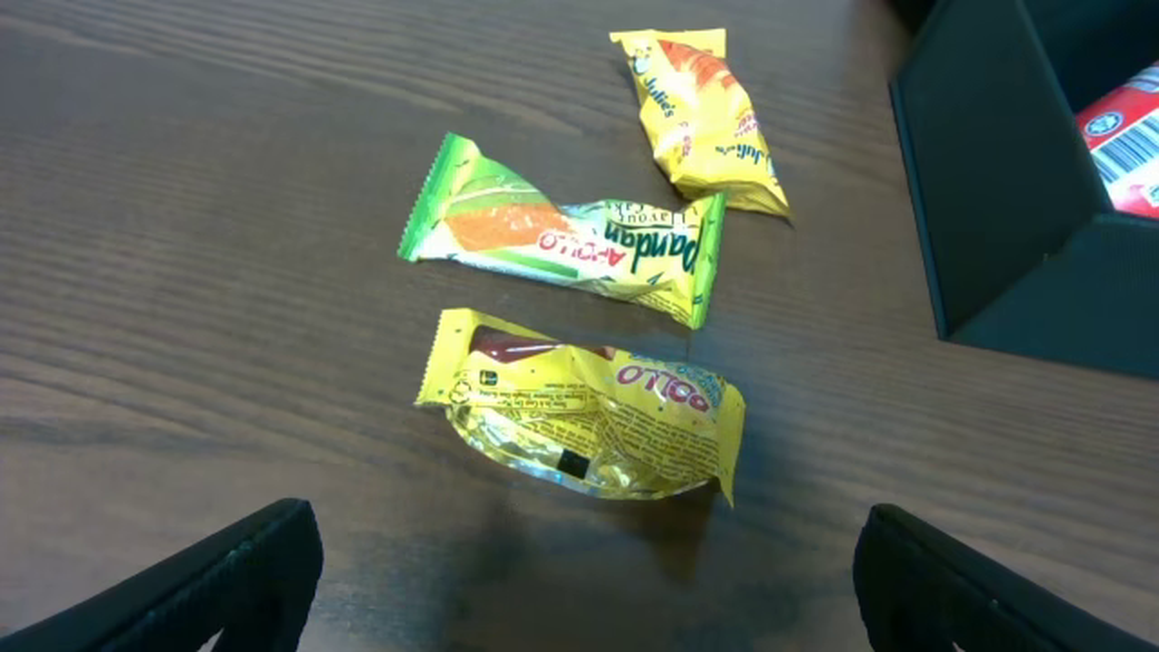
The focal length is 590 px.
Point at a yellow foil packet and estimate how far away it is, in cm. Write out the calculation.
Position in the image: (613, 422)
Edge pixels: (425, 376), (737, 454)
Span in pixels = sqrt((737 - 425)^2 + (454 - 376)^2) = 322 px
True span ≈ 10.3 cm
Depth = focal length * true span / span in pixels = 590 * 10.3 / 322 = 18.9 cm
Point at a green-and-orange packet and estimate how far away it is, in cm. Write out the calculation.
Position in the image: (625, 250)
Edge pixels: (420, 192), (716, 263)
Span in pixels = sqrt((716 - 420)^2 + (263 - 192)^2) = 304 px
True span ≈ 12.0 cm
Depth = focal length * true span / span in pixels = 590 * 12.0 / 304 = 23.3 cm
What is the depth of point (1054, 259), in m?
0.196
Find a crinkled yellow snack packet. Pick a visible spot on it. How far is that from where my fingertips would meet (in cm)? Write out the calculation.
Where the fingertips would meet: at (578, 534), depth ≈ 9.5 cm
Crinkled yellow snack packet: at (710, 151), depth ≈ 25.5 cm
Ahead = object depth - fingertip depth = 25.5 - 9.5 = 16.0 cm
Right of the fingertips ≈ 5.6 cm
Down from the fingertips ≈ -11.0 cm
Distance = sqrt(ahead^2 + right^2 + down^2) = sqrt(16.0^2 + 5.6^2 + (-11.0)^2) = 20.2 cm
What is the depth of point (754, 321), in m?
0.240
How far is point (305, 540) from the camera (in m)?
0.093
